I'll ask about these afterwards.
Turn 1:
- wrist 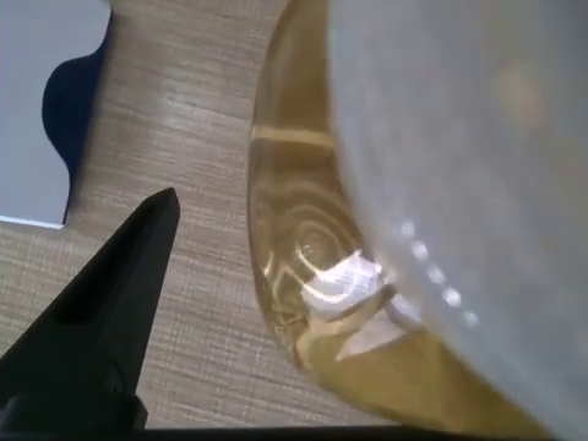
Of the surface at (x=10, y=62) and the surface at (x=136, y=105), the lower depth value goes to the surface at (x=10, y=62).
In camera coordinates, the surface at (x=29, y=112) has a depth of 15.6cm.
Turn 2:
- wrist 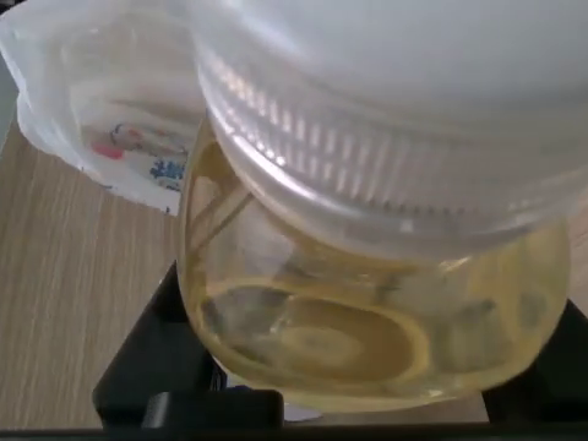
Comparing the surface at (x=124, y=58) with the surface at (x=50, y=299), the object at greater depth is the surface at (x=124, y=58).
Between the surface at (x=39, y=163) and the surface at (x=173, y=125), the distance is 12.1cm.
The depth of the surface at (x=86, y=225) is 32.3cm.
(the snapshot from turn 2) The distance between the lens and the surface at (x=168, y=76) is 39.7cm.
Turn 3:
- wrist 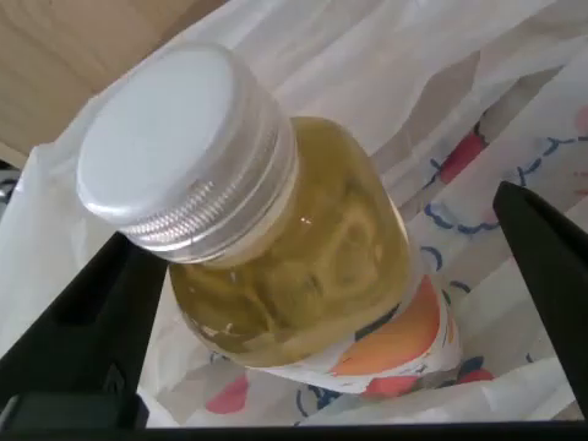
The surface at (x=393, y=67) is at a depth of 21.8cm.
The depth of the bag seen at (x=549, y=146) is 19.0cm.
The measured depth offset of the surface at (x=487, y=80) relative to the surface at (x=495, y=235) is 3.3cm.
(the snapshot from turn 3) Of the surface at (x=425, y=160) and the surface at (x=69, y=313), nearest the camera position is the surface at (x=69, y=313).
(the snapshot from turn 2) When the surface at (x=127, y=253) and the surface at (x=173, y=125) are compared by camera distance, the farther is the surface at (x=173, y=125).
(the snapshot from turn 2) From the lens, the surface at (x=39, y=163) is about 35.4cm away.
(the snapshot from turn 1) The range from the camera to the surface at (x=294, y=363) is 17.9cm.
